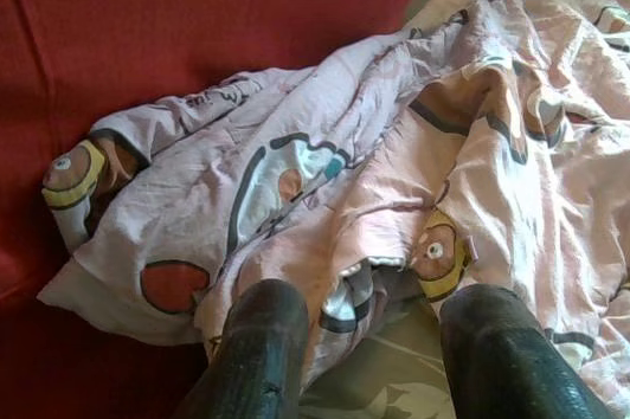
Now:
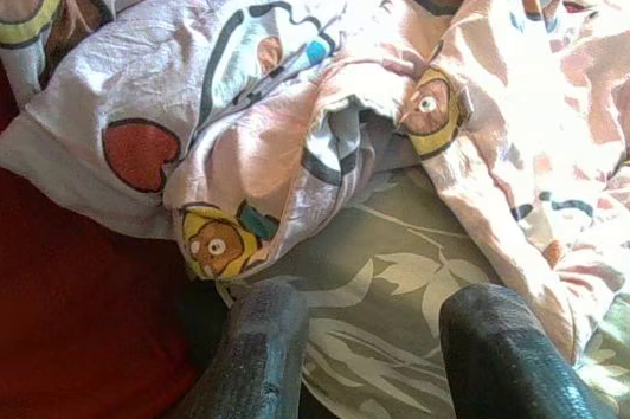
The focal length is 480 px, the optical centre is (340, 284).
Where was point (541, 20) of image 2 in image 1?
[544, 139]
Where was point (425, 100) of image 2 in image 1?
[433, 245]
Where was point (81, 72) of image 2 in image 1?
[121, 223]
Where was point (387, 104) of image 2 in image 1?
[397, 254]
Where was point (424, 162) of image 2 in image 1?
[433, 304]
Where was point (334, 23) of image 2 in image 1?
[349, 138]
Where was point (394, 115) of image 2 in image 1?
[405, 257]
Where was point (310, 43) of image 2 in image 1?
[327, 166]
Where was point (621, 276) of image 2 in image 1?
[621, 411]
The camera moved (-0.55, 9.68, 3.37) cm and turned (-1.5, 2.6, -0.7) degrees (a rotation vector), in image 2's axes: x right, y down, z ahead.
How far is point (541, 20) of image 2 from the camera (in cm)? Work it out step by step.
Match in image 1: (544, 139)
Lens distortion: small
Without the rotation = (544, 139) rotated by (1.5, -2.6, 0.7) degrees = (522, 130)
Disparity in y = 130 - 20 = 110 px
Pixels from centre = 130 - 284 = -154 px
Depth = (focal length × move down - pixels from centre × move ahead) / disparity = (480 × 9.68 - (-154) × 3.37) / 110 = (4646.4 - (-518.98)) / 110 = 5165.38 / 110 = 47.0 cm
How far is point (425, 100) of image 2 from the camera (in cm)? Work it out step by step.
Match in image 1: (433, 245)
Lens distortion: small
Without the rotation = (433, 245) rotated by (1.5, -2.6, 0.7) degrees = (411, 234)
Disparity in y = 234 - 100 = 134 px
Pixels from centre = 234 - 284 = -50 px
Depth = (focal length × move down - pixels from centre × move ahead) / disparity = (480 × 9.68 - (-50) × 3.37) / 134 = (4646.4 - (-168.5)) / 134 = 4814.9 / 134 = 35.9 cm
